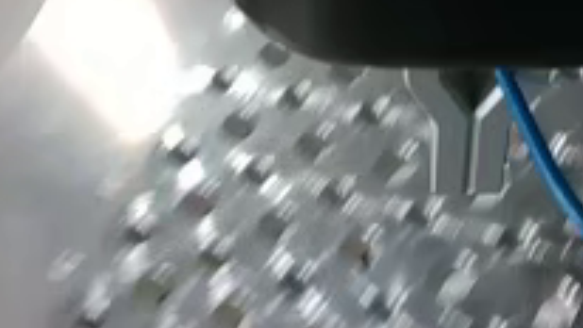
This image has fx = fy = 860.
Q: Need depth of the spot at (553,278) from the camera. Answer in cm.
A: 15.8cm.
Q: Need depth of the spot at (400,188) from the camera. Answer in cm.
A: 17.9cm.
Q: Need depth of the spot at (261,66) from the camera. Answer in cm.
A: 20.7cm.
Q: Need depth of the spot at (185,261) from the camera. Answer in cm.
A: 18.8cm.
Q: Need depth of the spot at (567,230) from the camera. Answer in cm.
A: 16.2cm.
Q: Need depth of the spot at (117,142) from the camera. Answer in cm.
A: 21.0cm.
